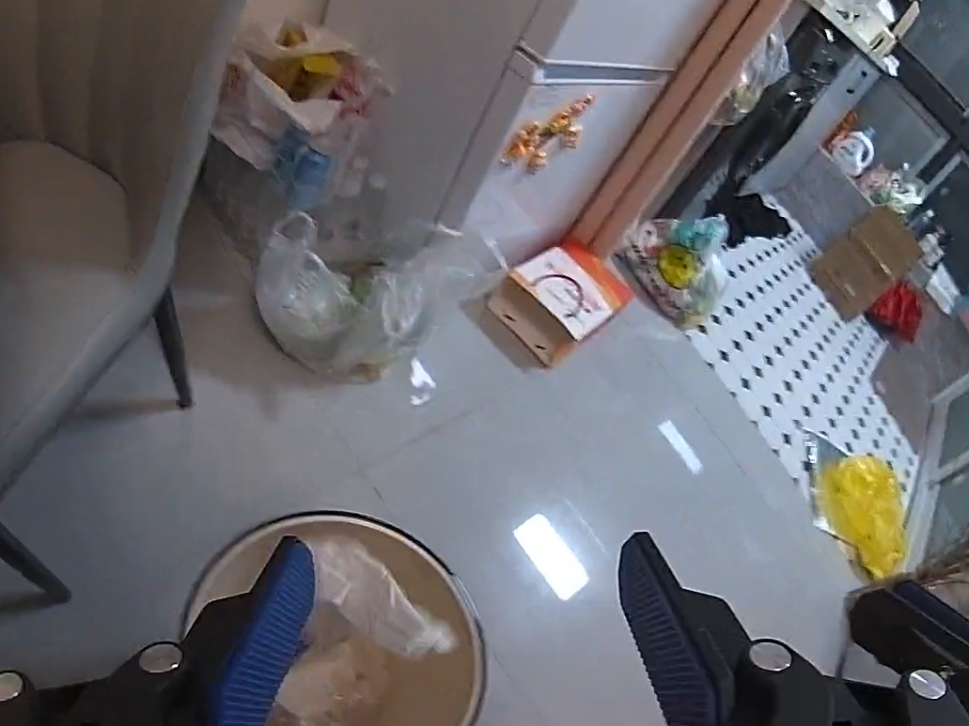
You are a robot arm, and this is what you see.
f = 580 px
Q: Does a 100 mm opening suffice to grasp the box at (565, 294) across its width? (yes/no)
A: No.
